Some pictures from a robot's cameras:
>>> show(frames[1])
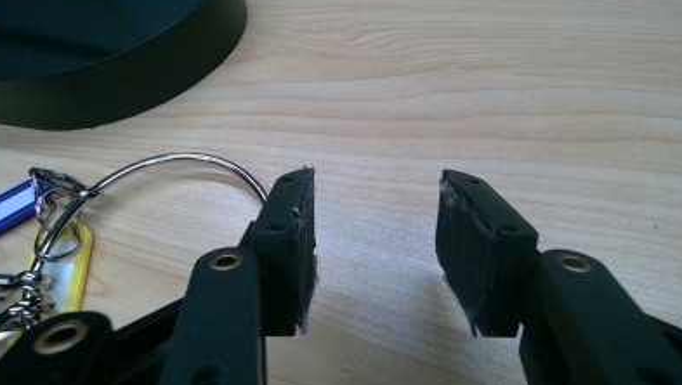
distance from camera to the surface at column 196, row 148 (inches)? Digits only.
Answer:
6.5
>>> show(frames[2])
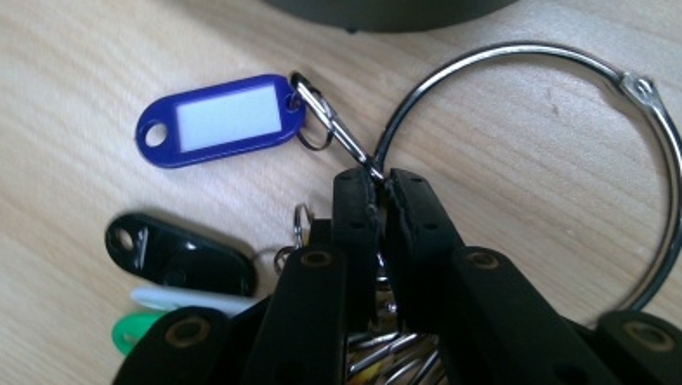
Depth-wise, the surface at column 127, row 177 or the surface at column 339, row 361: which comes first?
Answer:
surface at column 339, row 361
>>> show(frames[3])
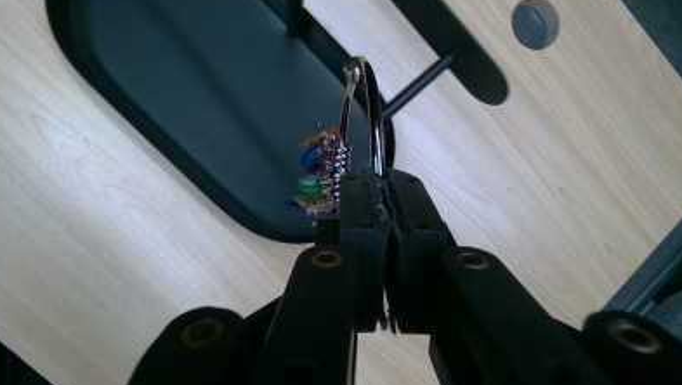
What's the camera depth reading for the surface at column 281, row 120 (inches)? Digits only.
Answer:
12.4
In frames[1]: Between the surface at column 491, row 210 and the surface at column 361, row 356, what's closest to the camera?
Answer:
surface at column 491, row 210
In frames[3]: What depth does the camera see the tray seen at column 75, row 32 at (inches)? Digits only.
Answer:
11.4
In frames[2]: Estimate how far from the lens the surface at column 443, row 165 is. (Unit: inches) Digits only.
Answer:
4.2
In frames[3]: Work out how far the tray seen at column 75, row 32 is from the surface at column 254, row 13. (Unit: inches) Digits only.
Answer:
5.4
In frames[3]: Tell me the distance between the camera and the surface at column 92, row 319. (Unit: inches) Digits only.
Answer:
12.0
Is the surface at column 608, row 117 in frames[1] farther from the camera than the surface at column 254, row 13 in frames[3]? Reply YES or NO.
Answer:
NO
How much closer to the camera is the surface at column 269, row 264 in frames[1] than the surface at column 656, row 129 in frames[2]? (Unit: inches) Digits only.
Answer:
1.1
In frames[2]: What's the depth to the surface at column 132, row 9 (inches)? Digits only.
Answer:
4.3
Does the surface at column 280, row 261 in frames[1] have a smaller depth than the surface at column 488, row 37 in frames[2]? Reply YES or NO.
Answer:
YES
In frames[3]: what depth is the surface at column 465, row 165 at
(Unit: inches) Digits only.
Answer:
13.4
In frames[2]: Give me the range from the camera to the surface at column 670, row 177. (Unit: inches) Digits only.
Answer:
4.0
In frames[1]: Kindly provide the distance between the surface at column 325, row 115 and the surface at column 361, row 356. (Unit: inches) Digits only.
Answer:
4.0
